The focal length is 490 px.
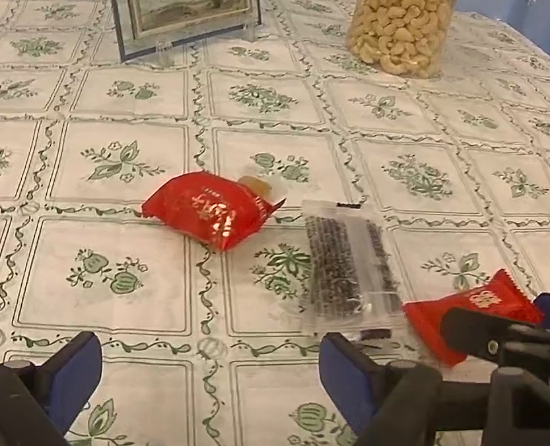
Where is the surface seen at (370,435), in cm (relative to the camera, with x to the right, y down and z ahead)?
(1.6, 3.5, 7.5)

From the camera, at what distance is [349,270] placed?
235mm

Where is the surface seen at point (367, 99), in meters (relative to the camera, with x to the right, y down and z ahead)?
(0.079, -0.103, 0.400)

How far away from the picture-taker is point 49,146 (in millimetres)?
290

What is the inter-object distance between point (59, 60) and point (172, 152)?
162 mm

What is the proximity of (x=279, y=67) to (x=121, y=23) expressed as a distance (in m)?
0.142

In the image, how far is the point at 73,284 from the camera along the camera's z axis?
222 mm

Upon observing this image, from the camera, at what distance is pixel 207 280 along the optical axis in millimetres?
242

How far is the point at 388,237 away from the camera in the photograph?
0.943ft

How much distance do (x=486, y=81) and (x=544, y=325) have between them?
35.5cm

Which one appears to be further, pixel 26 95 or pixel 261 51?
pixel 261 51

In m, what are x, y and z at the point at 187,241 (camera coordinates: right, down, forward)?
(-0.046, 0.010, 0.257)

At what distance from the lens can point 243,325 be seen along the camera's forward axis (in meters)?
0.226

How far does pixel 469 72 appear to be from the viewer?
0.502m

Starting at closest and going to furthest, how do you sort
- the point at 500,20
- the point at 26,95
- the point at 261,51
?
the point at 26,95 → the point at 261,51 → the point at 500,20

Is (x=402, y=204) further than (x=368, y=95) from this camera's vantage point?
No

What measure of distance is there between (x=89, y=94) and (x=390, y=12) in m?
0.280

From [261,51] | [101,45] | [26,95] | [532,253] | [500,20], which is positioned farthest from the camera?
[500,20]

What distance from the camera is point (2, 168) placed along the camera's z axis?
0.885 feet

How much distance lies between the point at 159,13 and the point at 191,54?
0.161 feet

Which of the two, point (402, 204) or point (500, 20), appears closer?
point (402, 204)

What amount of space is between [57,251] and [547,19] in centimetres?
98.5

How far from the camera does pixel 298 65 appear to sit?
0.426 metres
